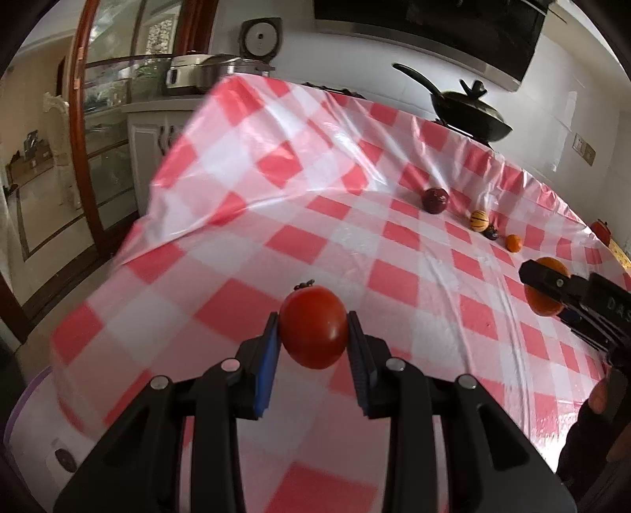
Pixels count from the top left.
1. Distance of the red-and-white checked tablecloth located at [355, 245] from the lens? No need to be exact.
About 29 cm.
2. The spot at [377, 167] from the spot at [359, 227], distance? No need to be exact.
About 22 cm.
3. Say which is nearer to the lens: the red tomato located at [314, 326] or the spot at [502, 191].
The red tomato located at [314, 326].
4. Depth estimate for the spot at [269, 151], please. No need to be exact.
About 29 cm.
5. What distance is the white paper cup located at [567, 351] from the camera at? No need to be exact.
Not in the image.
